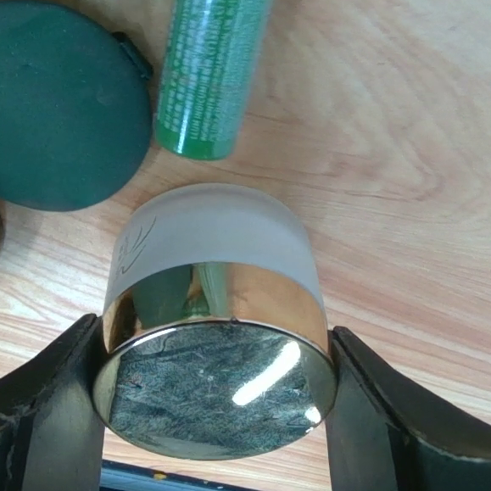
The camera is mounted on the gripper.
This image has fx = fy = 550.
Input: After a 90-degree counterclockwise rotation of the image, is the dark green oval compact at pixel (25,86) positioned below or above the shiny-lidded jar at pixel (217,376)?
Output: below
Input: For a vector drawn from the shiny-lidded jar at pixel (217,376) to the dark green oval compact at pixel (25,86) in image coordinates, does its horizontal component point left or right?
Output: left
